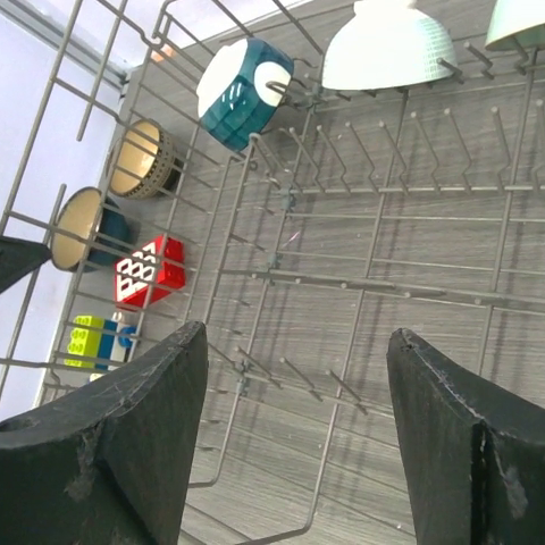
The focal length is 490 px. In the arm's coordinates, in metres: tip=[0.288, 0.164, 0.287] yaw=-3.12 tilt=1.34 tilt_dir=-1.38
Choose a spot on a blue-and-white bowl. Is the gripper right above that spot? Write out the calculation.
Blue-and-white bowl: at (250, 65)
Spot straight below the gripper: (514, 425)
Error right in the picture ≈ -0.153 m
Error up in the picture ≈ 0.324 m
Picture right, in the arm's axes = (cos(yaw), sin(yaw)) = (cos(-3.12), sin(-3.12)) = (-1.000, -0.022)
Picture up, in the arm's axes = (-sin(yaw), cos(yaw)) = (0.022, -1.000)
Move = error right × picture right + error up × picture up = -0.153 × (-1.000, -0.022) + 0.324 × (0.022, -1.000) = (0.160, -0.321) m
Goal = tip + move = (0.288, 0.164) + (0.160, -0.321) = (0.448, -0.157) m
Distance to move = √(0.160² + (-0.321)²) = 0.359 m
Lined up (within 0.02 m)? 0.359 ≥ 0.02, so no
